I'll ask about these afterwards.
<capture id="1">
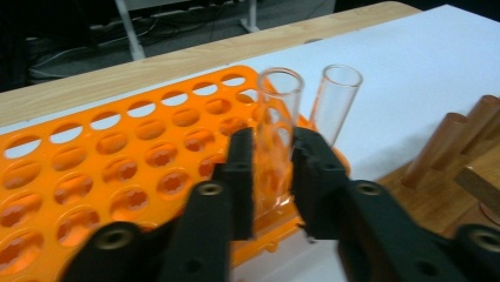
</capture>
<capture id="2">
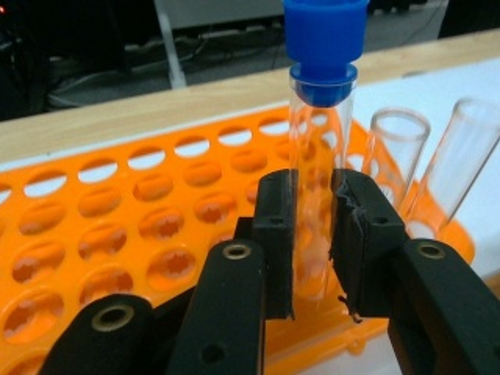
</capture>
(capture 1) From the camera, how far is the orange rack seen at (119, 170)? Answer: 13.6 centimetres
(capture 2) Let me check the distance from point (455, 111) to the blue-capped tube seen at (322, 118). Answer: 5.5 centimetres
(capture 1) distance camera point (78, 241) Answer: 11.2 centimetres
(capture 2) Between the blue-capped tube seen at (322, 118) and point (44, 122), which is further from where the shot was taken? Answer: Point (44, 122)
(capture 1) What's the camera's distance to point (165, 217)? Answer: 11.2 centimetres
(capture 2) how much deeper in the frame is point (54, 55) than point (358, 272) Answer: 167.2 centimetres
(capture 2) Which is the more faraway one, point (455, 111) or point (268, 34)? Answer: Point (268, 34)
